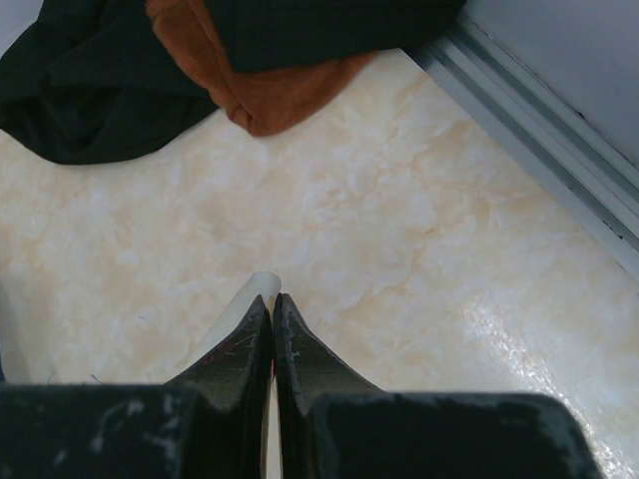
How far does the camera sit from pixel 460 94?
0.35m

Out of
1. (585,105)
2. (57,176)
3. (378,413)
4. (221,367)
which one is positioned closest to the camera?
(378,413)

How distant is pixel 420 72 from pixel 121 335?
1.090ft

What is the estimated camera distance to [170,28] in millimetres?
369

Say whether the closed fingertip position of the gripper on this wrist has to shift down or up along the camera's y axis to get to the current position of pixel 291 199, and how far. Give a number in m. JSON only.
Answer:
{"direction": "up", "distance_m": 0.054}

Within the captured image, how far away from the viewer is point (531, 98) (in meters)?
0.34

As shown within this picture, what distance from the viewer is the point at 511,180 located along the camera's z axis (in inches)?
12.49

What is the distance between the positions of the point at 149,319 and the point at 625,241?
358mm

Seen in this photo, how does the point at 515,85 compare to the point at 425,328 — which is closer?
the point at 425,328

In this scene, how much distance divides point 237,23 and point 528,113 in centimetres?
22.8

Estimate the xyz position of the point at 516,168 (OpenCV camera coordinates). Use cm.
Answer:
(14.0, -5.1, 31.9)

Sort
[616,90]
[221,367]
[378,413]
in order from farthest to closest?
[616,90] > [221,367] > [378,413]

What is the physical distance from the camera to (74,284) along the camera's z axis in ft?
1.25

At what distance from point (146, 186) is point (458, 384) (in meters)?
0.31

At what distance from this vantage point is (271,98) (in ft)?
1.13

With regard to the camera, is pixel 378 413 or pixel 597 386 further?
pixel 597 386

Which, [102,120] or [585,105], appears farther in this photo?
[102,120]

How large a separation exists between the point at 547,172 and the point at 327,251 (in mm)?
169

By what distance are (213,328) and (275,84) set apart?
0.20 meters

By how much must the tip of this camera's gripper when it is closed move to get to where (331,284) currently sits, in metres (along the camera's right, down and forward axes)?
(0.025, 0.013, 0.182)

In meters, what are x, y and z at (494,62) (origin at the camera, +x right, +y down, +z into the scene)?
(0.139, -0.141, 0.355)

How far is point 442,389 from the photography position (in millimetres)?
297

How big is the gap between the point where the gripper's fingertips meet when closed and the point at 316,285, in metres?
0.18

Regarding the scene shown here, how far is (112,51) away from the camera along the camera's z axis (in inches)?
14.46

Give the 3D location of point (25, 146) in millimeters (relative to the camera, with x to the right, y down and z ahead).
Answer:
(-302, -96, 419)

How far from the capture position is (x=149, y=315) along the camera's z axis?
0.36m

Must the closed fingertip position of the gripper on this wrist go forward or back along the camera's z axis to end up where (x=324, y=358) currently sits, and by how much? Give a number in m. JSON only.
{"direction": "back", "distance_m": 0.059}
